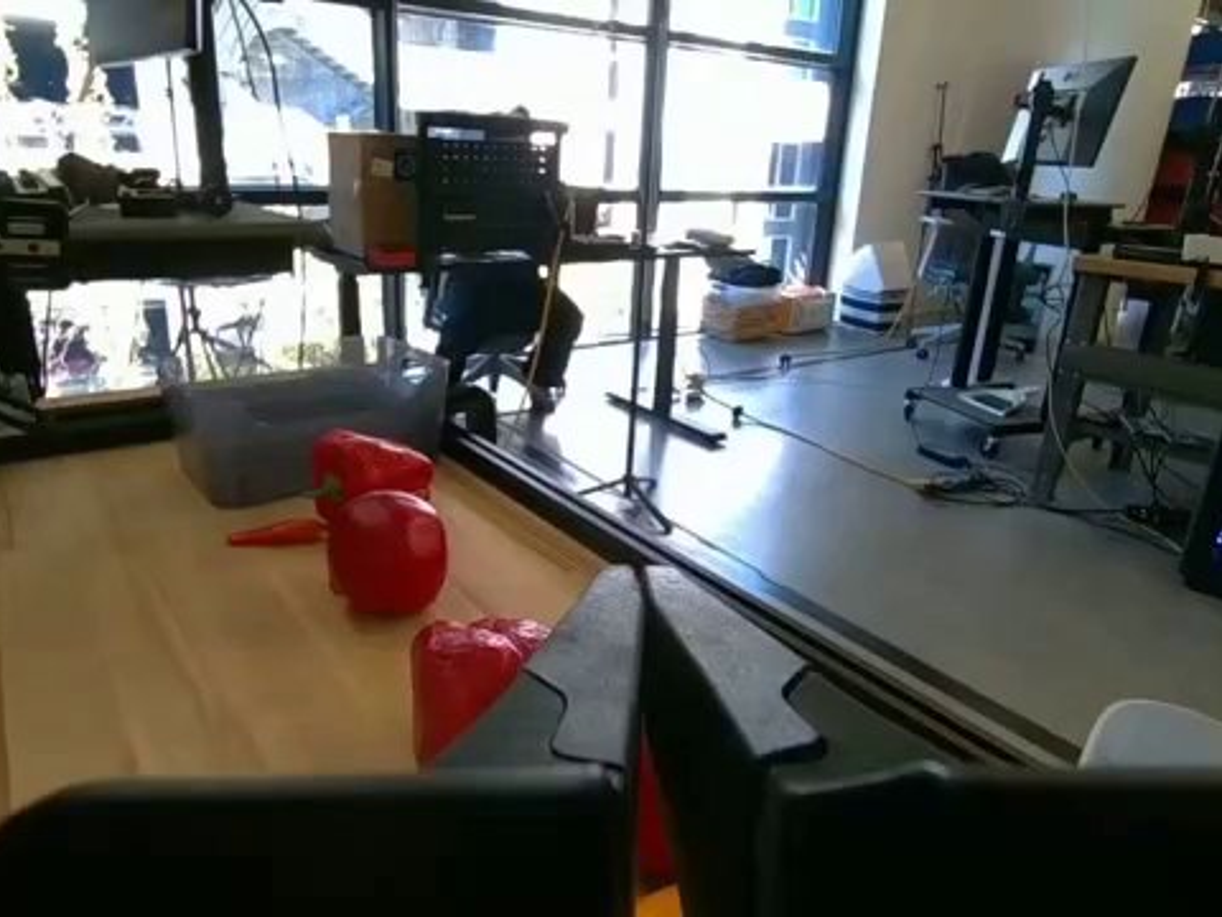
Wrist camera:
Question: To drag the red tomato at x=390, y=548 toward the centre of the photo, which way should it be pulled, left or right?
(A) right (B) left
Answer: A

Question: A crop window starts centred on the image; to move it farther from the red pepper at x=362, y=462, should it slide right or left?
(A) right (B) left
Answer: A

